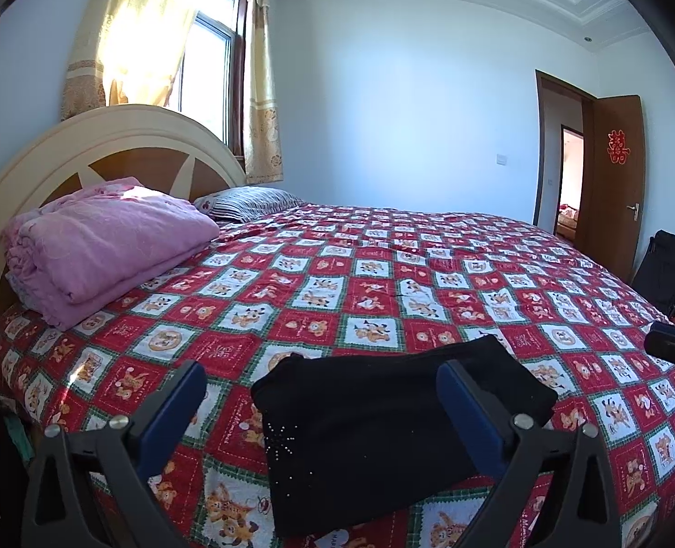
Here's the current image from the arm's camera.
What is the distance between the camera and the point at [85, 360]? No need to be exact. 27cm
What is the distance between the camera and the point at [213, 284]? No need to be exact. 53cm
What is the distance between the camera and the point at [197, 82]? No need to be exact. 123cm
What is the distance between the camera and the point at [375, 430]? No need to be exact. 21cm
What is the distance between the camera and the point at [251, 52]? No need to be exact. 141cm
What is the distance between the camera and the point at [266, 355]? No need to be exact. 34cm
